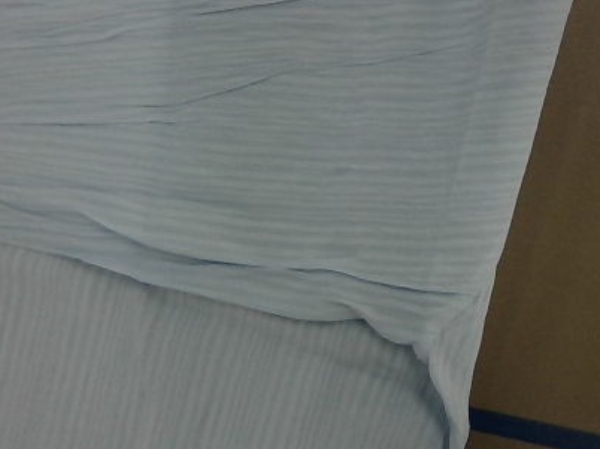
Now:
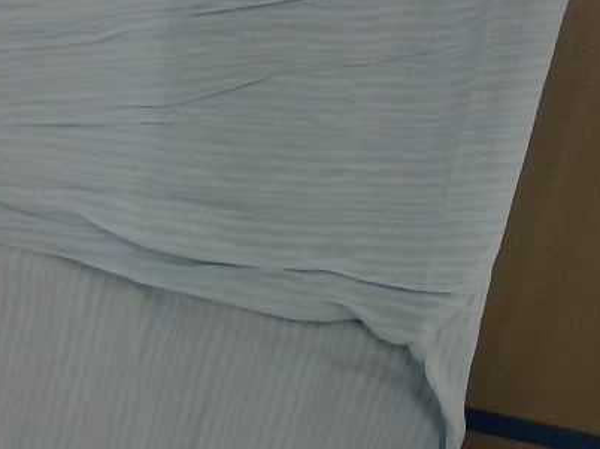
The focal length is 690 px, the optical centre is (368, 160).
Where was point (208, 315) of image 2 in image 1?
[211, 314]
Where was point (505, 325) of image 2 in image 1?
[509, 325]
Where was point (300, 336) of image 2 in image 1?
[304, 335]
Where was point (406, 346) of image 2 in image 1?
[410, 346]
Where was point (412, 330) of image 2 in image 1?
[416, 330]
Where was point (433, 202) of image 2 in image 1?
[437, 201]
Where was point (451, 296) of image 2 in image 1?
[455, 296]
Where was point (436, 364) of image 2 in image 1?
[440, 364]
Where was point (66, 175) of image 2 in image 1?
[70, 174]
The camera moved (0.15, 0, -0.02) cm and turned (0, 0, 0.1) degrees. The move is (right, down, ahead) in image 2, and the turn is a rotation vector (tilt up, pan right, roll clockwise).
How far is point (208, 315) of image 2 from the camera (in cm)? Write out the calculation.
Match in image 1: (211, 314)
Lens distortion: small
Without the rotation = (211, 314) rotated by (0, 0, -0.1) degrees = (211, 314)
Shift in x = 211 − 208 = 3 px, too small to triangulate
Depth ≈ 30.9 cm
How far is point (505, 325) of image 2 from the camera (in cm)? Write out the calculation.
Match in image 1: (509, 325)
Lens distortion: small
Without the rotation = (509, 325) rotated by (0, 0, -0.1) degrees = (509, 325)
Shift in x = 509 − 505 = 4 px, too small to triangulate
Depth ≈ 30.1 cm
